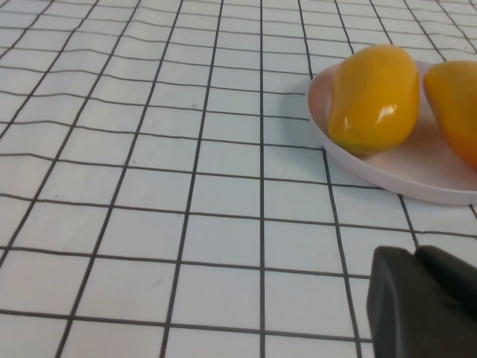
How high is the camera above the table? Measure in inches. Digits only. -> 8.4
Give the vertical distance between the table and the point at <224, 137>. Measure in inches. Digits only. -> 0.0
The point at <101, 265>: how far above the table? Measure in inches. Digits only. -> 0.0
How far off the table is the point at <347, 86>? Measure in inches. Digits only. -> 2.0
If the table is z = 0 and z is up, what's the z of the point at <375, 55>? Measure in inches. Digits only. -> 2.6
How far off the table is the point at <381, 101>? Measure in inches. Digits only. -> 2.2
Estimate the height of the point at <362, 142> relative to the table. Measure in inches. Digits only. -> 1.1
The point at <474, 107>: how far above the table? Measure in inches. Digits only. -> 2.2
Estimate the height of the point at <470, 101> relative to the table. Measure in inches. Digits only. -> 2.2
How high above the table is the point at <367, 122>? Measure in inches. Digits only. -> 1.8
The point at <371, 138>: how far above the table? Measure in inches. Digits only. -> 1.3
